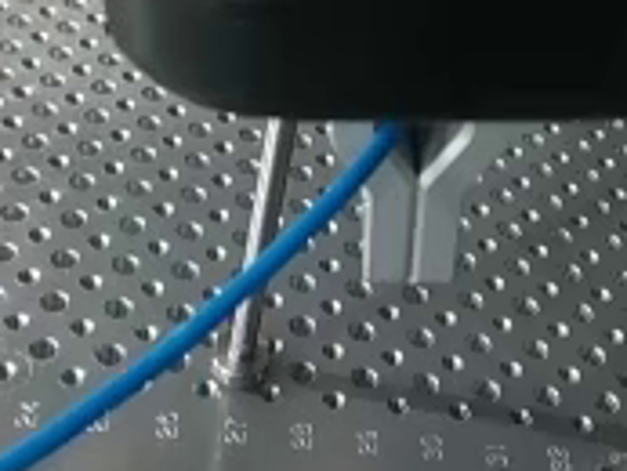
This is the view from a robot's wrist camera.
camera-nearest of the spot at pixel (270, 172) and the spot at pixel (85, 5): The spot at pixel (270, 172).
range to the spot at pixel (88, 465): 12 inches.
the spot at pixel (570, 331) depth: 15 inches.
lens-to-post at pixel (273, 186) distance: 12 inches.
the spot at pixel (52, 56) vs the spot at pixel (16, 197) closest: The spot at pixel (16, 197).
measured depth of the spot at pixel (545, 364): 14 inches.
